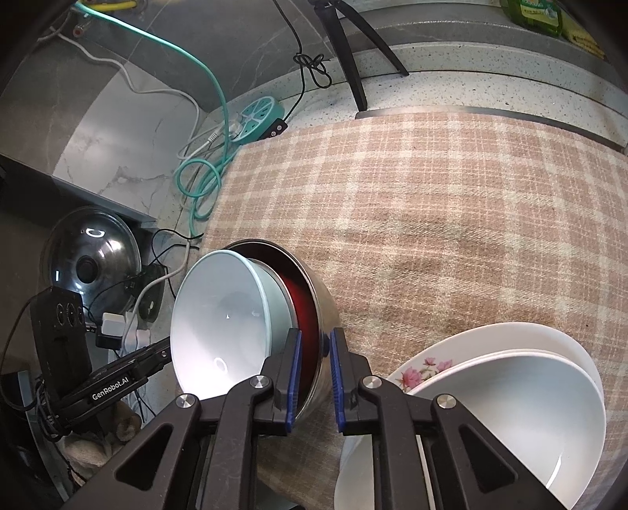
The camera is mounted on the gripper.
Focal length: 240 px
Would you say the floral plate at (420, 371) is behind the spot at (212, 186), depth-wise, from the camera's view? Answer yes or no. no
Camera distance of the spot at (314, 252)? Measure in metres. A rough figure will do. 0.22 m
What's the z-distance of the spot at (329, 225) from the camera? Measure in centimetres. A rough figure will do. 21 cm
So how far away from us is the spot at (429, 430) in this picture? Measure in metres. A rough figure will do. 0.06 m
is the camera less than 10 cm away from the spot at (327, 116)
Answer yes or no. no
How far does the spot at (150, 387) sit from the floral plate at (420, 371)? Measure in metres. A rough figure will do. 0.54 m
